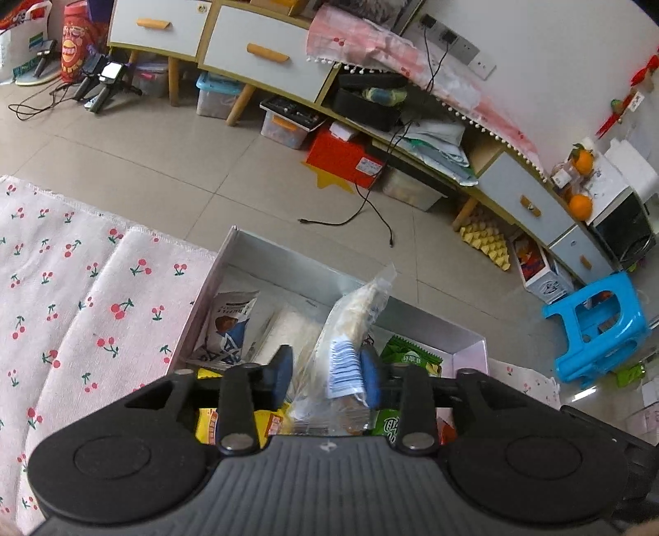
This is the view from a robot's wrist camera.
- If I'm looking through this camera, how far away is the red box at pixel x=346, y=157? Answer in a sentence.
- From where the picture was taken, the red box at pixel x=346, y=157 is about 87.3 centimeters away.
- Depth-wise, the silver snack box at pixel x=288, y=256 or the low cabinet at pixel x=264, y=54: which comes first? Answer in a sentence.
- Looking at the silver snack box at pixel x=288, y=256 and the low cabinet at pixel x=264, y=54, the camera sits closer to the silver snack box.
- Depth estimate for the cherry-print cloth at pixel x=82, y=289, please. Answer in a sentence.
- The distance from the camera to the cherry-print cloth at pixel x=82, y=289 comes out to 17.2 centimeters.
- Range to point x=503, y=131? Tell me briefly.
- Point x=503, y=131 has a depth from the camera of 72.0 centimeters.
